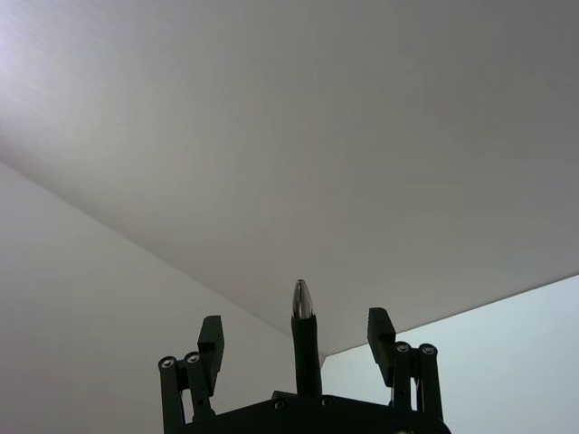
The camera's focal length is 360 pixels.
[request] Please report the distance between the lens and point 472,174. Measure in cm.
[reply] about 32.0 cm
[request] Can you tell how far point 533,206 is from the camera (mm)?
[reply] about 318 mm
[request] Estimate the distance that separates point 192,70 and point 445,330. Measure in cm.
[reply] about 46.1 cm
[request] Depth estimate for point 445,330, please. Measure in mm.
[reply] about 494 mm
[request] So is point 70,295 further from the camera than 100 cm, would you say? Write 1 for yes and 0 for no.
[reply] 0
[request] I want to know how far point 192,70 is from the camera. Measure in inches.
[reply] about 14.2 in
